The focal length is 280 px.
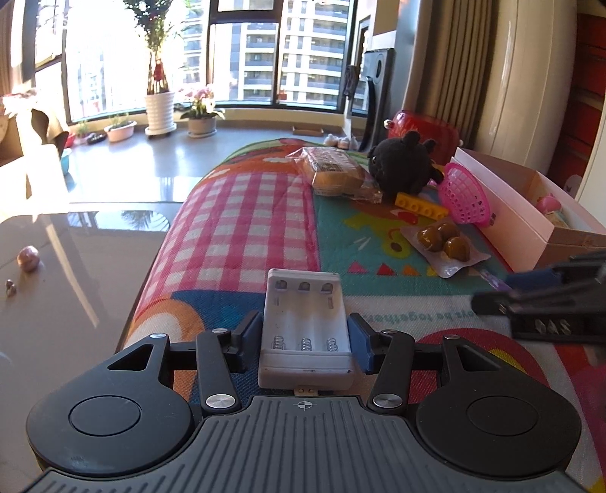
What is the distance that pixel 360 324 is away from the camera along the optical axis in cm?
11.6

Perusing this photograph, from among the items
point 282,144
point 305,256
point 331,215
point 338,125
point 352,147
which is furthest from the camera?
point 338,125

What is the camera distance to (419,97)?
0.978 metres

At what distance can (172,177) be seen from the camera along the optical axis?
5.485 feet

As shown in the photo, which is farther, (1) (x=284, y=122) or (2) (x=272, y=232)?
(1) (x=284, y=122)

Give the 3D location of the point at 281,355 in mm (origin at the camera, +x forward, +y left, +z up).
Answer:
(118, 9, -47)

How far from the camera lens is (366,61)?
1.626m

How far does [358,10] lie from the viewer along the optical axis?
2124 mm

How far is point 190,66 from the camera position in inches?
100.95

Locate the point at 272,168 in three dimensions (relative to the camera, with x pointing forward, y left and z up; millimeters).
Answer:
(352, 38, 101)

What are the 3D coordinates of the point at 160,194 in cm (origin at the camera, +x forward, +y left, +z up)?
(148.9, 83.2, 31.2)

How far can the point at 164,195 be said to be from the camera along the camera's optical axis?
1.474m

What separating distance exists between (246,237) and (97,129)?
359.4 cm

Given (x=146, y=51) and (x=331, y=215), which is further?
(x=146, y=51)

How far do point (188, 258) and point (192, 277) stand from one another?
0.026 metres

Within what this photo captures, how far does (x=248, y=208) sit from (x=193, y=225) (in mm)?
56

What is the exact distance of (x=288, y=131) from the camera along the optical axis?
2.658m

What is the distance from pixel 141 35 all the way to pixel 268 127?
1.961 metres

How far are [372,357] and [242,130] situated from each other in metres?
2.879

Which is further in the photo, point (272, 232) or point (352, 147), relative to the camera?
point (352, 147)

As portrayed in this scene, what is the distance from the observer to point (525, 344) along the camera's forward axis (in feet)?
0.519

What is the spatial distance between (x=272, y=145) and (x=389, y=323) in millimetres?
361

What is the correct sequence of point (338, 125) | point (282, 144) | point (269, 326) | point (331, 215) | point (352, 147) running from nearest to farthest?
1. point (269, 326)
2. point (331, 215)
3. point (282, 144)
4. point (352, 147)
5. point (338, 125)
